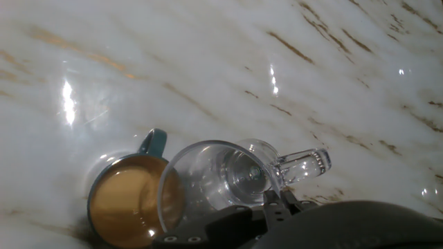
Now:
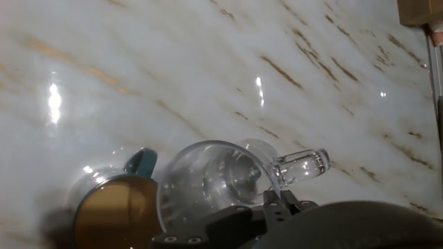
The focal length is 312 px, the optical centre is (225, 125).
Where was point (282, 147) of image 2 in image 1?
[296, 125]
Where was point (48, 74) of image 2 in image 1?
[57, 63]
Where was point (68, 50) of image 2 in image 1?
[74, 39]
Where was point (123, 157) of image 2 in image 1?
[137, 142]
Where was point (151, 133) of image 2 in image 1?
[162, 117]
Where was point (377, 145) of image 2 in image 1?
[396, 117]
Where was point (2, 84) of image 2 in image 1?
[13, 76]
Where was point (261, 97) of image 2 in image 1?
[272, 76]
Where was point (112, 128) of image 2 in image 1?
[123, 114]
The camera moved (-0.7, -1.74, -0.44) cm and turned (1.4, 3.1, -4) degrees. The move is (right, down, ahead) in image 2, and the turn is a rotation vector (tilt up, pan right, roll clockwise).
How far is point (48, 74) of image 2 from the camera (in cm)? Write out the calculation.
In image 1: (57, 63)
Lens distortion: small
Without the rotation = (57, 63) rotated by (-1.4, -3.1, 4) degrees = (40, 57)
Disparity in y = 57 − 74 = -17 px
Pixels from centre = 57 − 125 = -68 px
Depth = (focal length × move down − pixels from centre × move ahead) ÷ disparity = (312 × (-1.74) − (-68) × (-0.44)) ÷ (-17) = (-542.88 − 29.92) ÷ (-17) = -572.8 ÷ (-17) = 33.7 cm
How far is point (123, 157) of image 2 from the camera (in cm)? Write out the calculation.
In image 1: (137, 142)
Lens distortion: small
Without the rotation = (137, 142) rotated by (-1.4, -3.1, 4) degrees = (117, 143)
Disparity in y = 143 − 157 = -14 px
Pixels from centre = 143 − 125 = 18 px
Depth = (focal length × move down − pixels from centre × move ahead) ÷ disparity = (312 × (-1.74) − 18 × (-0.44)) ÷ (-14) = (-542.88 − (-7.92)) ÷ (-14) = -534.96 ÷ (-14) = 38.2 cm
